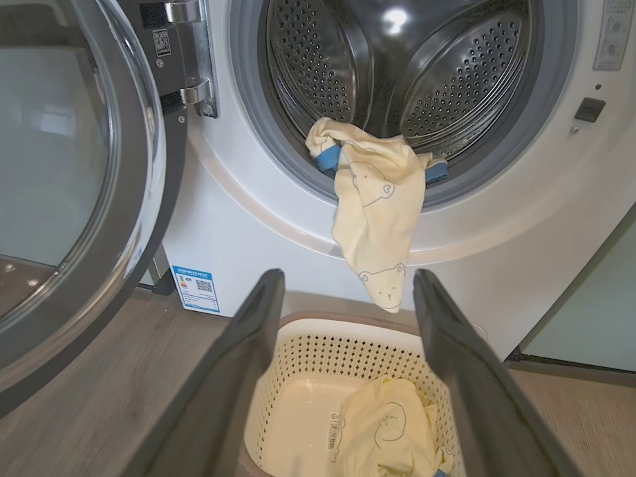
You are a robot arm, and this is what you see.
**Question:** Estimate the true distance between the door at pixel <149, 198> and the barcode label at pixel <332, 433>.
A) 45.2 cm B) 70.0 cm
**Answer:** A)

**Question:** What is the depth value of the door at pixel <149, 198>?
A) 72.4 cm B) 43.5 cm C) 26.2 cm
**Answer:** C)

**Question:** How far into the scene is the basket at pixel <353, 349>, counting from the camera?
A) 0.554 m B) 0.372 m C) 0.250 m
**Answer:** A)

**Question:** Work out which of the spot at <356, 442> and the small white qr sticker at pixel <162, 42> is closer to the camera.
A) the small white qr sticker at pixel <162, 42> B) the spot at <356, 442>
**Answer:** A)

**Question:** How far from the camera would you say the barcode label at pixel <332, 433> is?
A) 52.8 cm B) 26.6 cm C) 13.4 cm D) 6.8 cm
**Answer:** A)

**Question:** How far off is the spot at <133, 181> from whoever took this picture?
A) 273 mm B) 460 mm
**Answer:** A)

